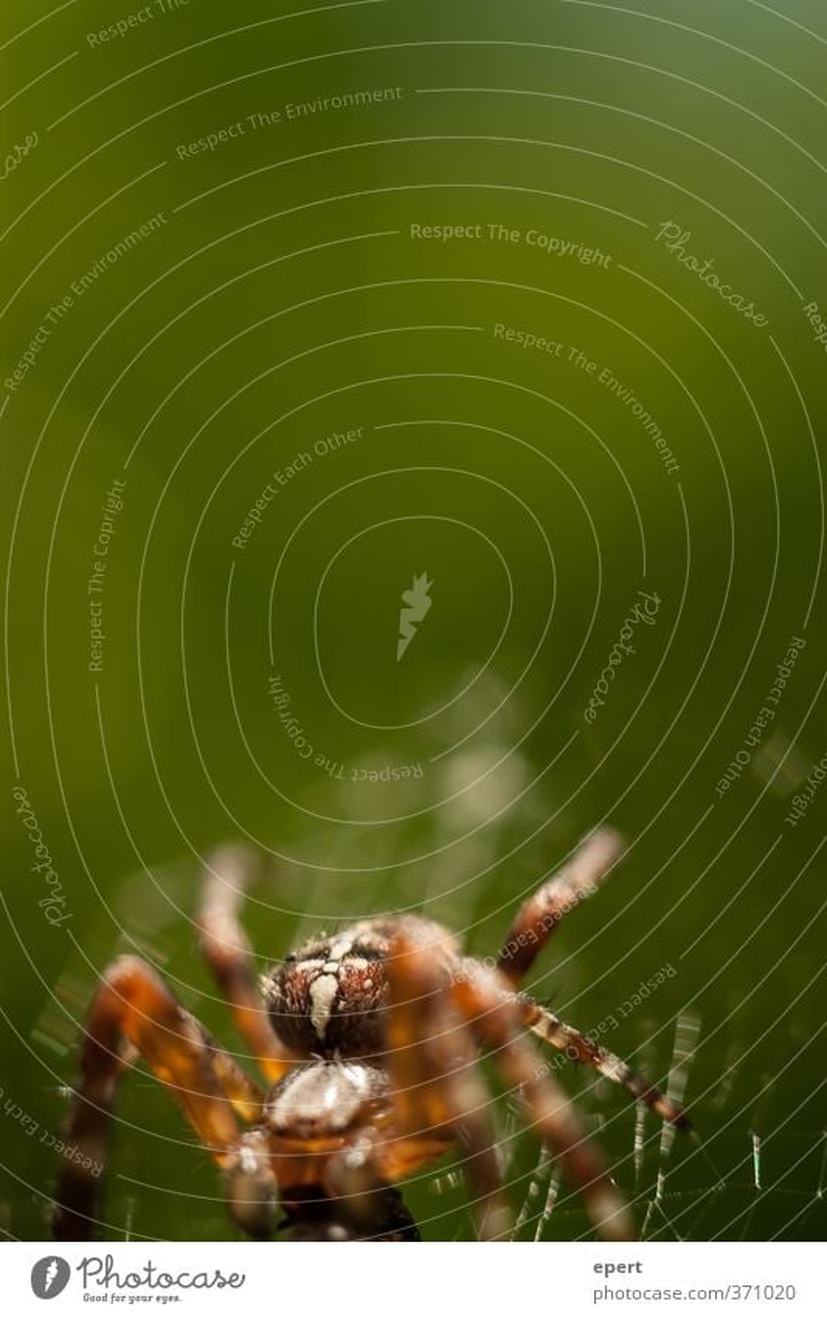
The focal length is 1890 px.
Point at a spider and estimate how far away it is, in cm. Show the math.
Pixel: (351, 1065)
Endpoints: (76, 1093), (667, 1098)
Span in pixels = √((667 − 76)² + (1098 − 1093)²) = 591 px
True span ≈ 2.4 cm
Distance from the camera = focal length × true span / span in pixels = 1890 × 2.4 / 591 = 7.7 cm
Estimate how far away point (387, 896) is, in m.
0.086
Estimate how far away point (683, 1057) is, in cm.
8.3
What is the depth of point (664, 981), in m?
0.084
